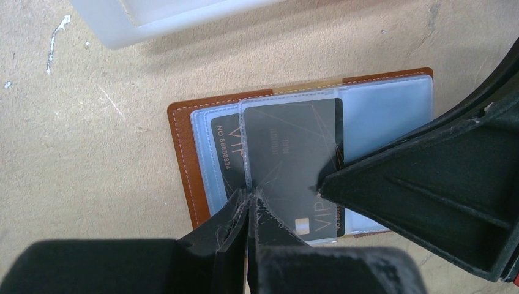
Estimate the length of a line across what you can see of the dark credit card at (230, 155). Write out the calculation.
Physical size ≈ 1.4 cm
Edges: (218, 158), (242, 154)
Size in the image = √((242 − 218)² + (158 − 154)²) = 24 px
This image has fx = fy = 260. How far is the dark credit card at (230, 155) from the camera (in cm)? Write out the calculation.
Depth = focal length × physical size / size in the image = 260 × 1.4 / 24 = 15.2 cm
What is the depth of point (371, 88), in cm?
15.1
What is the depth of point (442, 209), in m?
0.118
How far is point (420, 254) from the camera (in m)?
0.195
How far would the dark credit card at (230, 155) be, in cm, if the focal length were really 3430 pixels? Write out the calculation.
Depth = focal length × physical size / size in the image = 3430 × 1.4 / 24 = 200.1 cm
